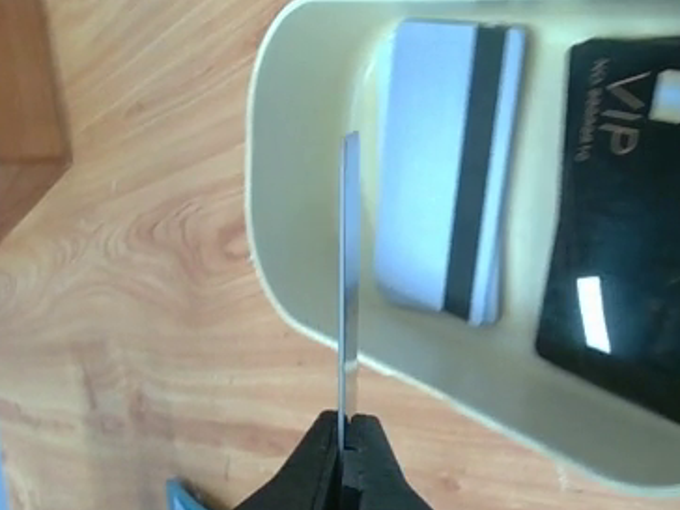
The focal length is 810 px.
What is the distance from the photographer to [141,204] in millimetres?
464

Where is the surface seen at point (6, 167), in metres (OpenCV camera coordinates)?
(-0.210, -0.054, 0.526)

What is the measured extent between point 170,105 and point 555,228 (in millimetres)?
257

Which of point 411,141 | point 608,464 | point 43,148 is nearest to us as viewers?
point 608,464

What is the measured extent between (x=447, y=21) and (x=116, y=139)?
286mm

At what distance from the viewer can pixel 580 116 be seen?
206 millimetres

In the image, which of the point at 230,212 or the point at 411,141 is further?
the point at 230,212

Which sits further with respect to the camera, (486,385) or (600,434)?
(486,385)

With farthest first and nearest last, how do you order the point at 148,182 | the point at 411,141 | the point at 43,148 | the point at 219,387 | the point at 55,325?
the point at 55,325 → the point at 43,148 → the point at 148,182 → the point at 219,387 → the point at 411,141

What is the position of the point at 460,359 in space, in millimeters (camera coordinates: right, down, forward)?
(36, 31, 235)

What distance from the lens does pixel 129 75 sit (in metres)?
0.457

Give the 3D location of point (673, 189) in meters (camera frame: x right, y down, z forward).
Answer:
(0.078, -0.015, 0.185)

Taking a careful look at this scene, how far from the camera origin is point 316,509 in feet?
0.308

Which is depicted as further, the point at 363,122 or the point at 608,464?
the point at 363,122

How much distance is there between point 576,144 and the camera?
20.8cm

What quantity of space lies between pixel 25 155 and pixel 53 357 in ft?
0.585

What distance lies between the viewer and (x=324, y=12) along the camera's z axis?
0.252 meters

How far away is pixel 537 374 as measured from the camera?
8.78 inches

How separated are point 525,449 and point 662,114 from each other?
0.109 metres

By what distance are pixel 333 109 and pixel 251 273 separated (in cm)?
10.9

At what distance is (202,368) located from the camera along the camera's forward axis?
1.379 ft

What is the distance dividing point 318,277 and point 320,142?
0.048m

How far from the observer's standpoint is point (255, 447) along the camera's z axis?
1.256 ft
